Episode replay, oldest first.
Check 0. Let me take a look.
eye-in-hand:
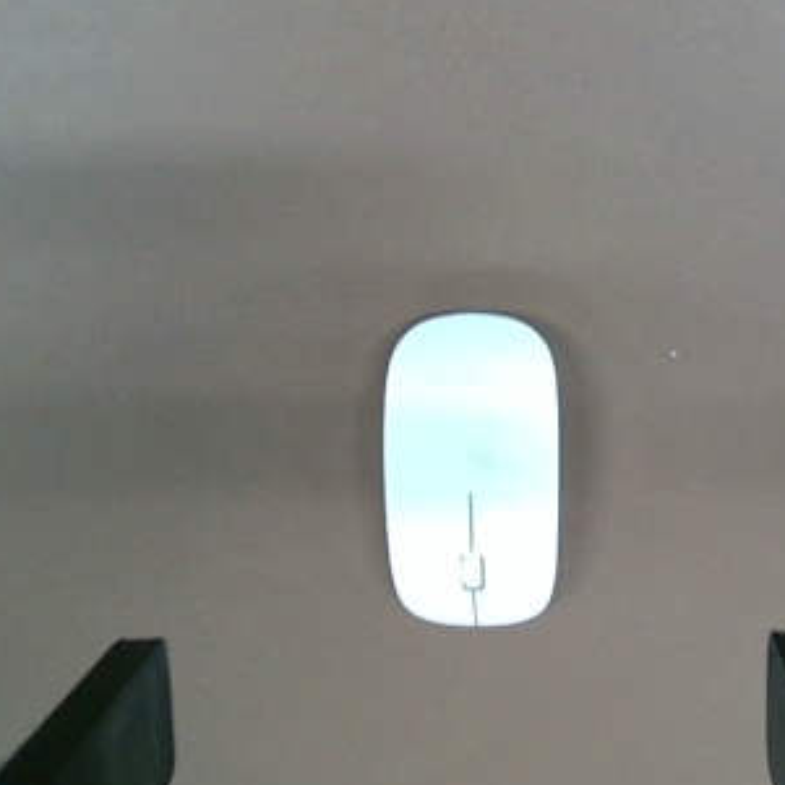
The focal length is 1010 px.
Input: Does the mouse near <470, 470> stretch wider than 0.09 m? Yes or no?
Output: No
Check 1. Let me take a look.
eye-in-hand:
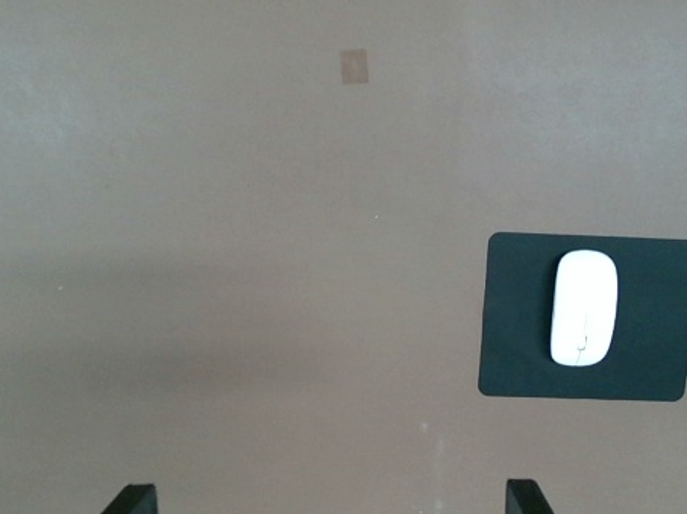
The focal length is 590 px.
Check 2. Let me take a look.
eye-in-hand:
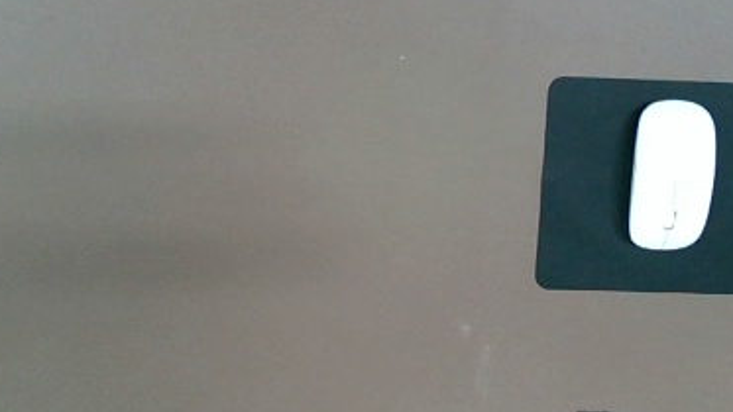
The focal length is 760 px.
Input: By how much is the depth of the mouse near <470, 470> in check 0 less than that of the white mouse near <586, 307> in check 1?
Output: 0.215 m
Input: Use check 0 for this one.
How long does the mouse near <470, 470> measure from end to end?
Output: 0.111 m
